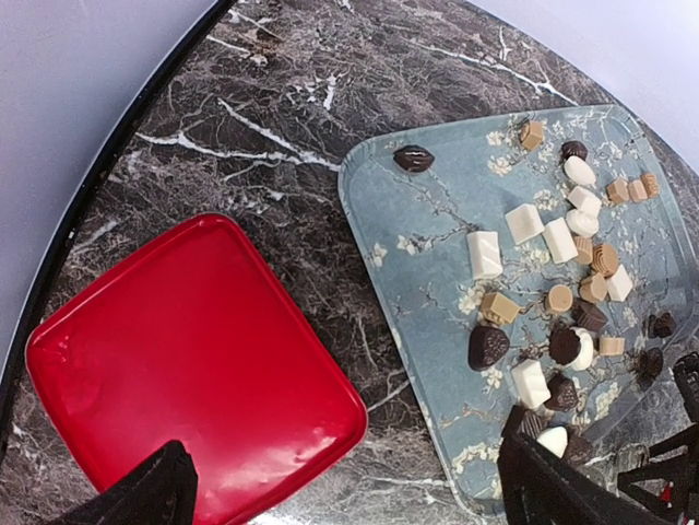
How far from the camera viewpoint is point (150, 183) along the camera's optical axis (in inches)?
9.80

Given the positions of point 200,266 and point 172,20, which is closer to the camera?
point 200,266

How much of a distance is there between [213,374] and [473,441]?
7.50 inches

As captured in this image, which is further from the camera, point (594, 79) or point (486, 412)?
point (594, 79)

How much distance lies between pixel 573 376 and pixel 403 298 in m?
0.176

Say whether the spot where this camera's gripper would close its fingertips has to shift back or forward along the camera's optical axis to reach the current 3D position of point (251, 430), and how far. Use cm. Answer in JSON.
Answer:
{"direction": "forward", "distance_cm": 12.6}

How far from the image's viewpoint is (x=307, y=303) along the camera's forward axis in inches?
9.88

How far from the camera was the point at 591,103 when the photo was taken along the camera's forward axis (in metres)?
0.380

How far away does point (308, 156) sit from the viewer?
0.277m

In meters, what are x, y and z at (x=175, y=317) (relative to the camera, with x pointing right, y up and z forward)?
(-0.107, -0.035, 0.226)

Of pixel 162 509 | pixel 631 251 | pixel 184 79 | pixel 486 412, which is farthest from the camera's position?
pixel 631 251

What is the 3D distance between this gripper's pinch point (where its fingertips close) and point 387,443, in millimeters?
164

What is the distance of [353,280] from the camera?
0.261m

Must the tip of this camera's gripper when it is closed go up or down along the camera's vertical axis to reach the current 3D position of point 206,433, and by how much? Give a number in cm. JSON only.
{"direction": "down", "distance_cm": 5.4}

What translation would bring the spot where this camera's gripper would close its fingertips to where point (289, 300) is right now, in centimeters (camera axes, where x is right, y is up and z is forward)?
(-3.4, 3.1, 14.5)

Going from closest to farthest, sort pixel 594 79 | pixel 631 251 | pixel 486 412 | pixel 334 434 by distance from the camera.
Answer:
pixel 334 434 → pixel 486 412 → pixel 631 251 → pixel 594 79

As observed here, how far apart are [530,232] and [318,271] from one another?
0.552 ft

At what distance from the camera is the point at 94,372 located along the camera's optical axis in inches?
8.10

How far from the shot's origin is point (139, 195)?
24.5cm

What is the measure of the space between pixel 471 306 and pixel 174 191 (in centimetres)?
23.4

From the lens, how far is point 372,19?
33.4cm

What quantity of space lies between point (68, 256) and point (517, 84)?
458mm

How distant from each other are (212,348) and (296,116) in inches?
7.38

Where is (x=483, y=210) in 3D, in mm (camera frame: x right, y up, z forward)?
(117, 43, 290)

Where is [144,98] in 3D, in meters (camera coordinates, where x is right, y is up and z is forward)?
(-0.165, 0.139, 0.267)

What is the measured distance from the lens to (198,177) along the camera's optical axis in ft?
0.843

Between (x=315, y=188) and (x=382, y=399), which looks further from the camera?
(x=315, y=188)
